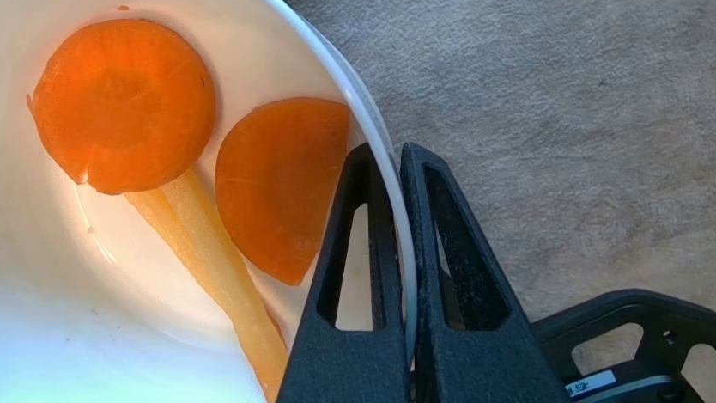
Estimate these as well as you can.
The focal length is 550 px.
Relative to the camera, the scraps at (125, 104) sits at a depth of 12.7 cm.
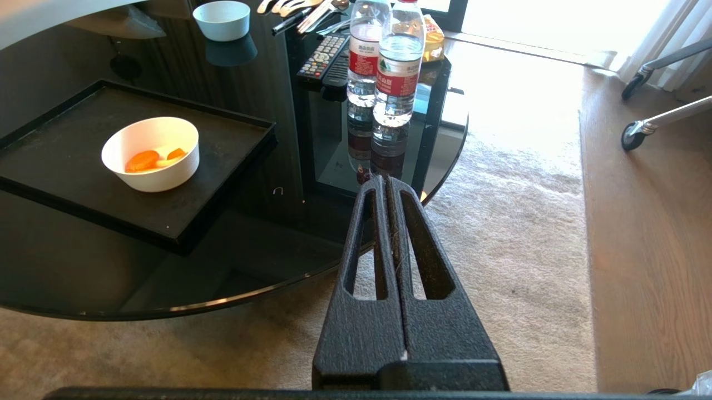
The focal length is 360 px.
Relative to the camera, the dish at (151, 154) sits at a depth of 51.5 cm.
